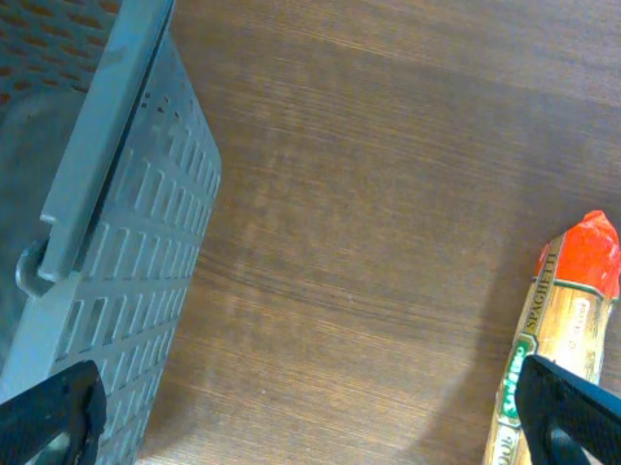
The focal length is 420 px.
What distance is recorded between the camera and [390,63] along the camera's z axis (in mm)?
440

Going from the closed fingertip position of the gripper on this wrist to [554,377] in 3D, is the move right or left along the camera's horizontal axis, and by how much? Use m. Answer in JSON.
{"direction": "right", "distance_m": 0.048}

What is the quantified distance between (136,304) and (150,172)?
0.088m

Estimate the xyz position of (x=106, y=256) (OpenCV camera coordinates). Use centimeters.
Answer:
(-9.7, 1.1, 20.0)

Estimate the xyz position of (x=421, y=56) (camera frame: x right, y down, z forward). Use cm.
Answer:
(11.6, -18.5, 43.9)

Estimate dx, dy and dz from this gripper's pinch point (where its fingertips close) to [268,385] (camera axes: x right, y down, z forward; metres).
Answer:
(-0.040, 0.113, 0.307)

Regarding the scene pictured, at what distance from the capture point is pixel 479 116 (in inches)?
16.82

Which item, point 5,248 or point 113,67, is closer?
point 113,67

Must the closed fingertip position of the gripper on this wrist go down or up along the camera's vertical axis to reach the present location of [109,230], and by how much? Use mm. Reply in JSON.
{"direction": "up", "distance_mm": 35}

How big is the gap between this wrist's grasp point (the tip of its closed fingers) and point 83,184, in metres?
0.104

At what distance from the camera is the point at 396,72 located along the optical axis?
438 mm

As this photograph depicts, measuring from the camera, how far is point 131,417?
0.333m

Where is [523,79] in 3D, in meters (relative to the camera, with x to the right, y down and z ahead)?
(0.220, -0.159, 0.430)

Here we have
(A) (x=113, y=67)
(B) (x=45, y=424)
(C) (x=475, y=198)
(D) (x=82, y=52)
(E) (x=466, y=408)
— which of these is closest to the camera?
(B) (x=45, y=424)

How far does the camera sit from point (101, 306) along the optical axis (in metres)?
0.208

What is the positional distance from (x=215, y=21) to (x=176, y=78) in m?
0.261

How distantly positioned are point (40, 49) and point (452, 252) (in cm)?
41.4

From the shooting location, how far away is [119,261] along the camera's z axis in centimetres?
21.5

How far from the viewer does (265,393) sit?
15.80 inches

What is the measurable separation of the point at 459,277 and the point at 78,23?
387 mm

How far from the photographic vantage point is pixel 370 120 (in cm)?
43.3

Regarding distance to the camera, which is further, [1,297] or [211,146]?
[1,297]

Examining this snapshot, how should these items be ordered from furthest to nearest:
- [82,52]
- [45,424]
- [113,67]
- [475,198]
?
[475,198]
[82,52]
[113,67]
[45,424]

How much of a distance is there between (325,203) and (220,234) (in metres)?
0.110

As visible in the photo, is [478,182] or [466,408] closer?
[466,408]

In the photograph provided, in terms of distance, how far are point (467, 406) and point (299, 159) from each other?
289 mm

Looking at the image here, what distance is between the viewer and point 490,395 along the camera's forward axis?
391 mm
